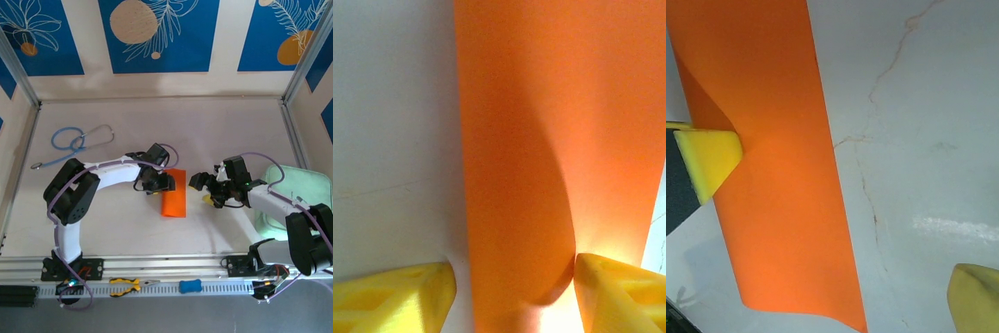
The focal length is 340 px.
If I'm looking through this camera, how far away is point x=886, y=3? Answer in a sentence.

It's 10.9 centimetres away.

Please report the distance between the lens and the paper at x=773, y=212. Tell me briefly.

19.6 centimetres from the camera.

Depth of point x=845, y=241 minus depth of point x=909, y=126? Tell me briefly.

4.2 centimetres more distance.

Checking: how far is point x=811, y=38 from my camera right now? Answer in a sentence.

The depth is 13.5 centimetres.

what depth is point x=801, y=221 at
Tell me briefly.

18.0 centimetres or so.

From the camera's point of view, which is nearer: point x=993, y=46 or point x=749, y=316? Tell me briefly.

Point x=993, y=46, it seems.

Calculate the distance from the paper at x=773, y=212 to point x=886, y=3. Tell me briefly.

Just about 12.8 centimetres.

